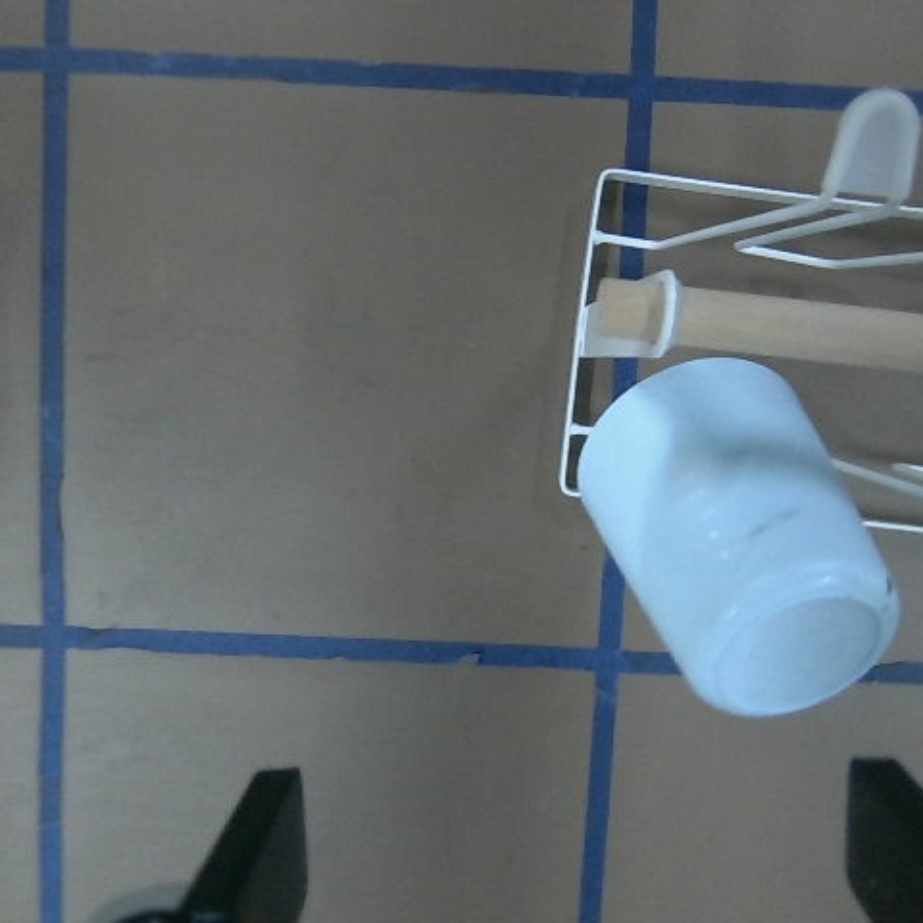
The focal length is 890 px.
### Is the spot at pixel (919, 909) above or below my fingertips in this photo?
In the photo, the spot at pixel (919, 909) is below the fingertips.

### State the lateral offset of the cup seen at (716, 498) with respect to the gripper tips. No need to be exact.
Just about 4 cm right.

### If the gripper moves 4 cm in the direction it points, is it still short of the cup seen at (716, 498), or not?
Yes.

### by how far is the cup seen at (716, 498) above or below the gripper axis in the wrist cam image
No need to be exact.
Go 4 cm up.

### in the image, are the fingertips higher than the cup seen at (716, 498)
No.

